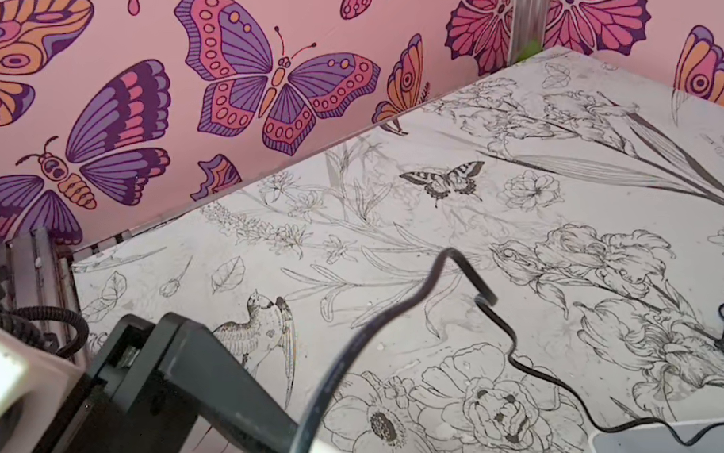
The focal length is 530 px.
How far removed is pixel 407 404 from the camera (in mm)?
409

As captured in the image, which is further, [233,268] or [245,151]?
[245,151]

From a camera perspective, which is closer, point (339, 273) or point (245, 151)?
point (339, 273)

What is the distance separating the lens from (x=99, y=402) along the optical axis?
16.4 centimetres

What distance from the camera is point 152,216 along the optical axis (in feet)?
2.167

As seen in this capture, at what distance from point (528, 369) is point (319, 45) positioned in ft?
1.424

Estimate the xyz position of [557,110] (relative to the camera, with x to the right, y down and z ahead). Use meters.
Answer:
(0.224, -0.130, 0.681)

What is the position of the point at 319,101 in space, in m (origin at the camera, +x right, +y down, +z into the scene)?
(-0.062, -0.158, 0.712)

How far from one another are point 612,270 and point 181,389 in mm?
420

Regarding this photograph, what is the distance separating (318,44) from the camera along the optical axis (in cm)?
67.1

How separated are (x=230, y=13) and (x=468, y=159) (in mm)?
309

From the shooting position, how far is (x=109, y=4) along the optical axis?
0.512m

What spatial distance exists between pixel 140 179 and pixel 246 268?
0.688 ft

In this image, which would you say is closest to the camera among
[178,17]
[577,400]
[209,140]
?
[577,400]

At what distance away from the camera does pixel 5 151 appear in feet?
1.710

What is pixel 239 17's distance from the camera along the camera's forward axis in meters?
0.595

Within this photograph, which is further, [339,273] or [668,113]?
[668,113]

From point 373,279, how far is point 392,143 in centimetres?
21.0

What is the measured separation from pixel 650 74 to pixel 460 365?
0.497 meters

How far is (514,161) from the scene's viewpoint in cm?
61.4

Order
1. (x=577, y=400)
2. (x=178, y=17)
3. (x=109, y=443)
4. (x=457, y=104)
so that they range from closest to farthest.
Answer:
1. (x=109, y=443)
2. (x=577, y=400)
3. (x=178, y=17)
4. (x=457, y=104)

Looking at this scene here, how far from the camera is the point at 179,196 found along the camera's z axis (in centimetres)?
66.5

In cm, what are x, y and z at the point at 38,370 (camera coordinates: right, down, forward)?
(-6.9, 2.9, 10.5)
